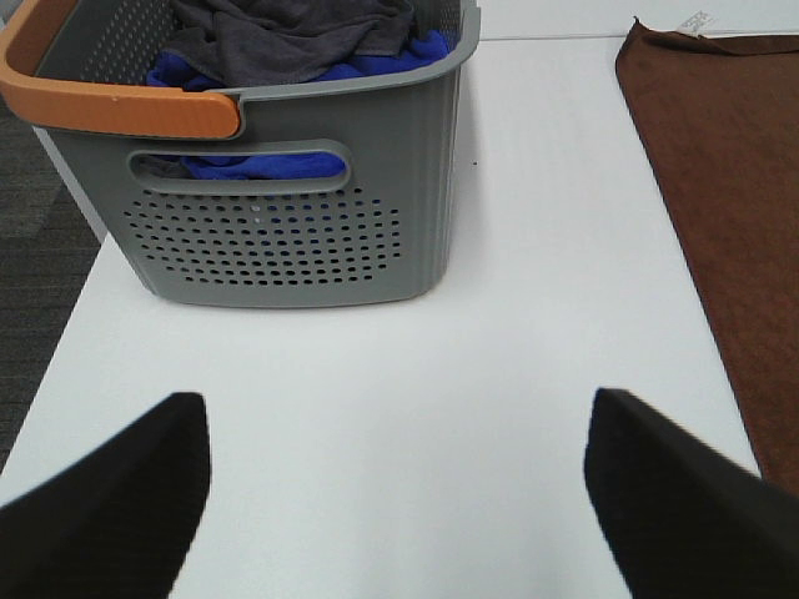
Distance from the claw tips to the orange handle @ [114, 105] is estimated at 10.0 inches.
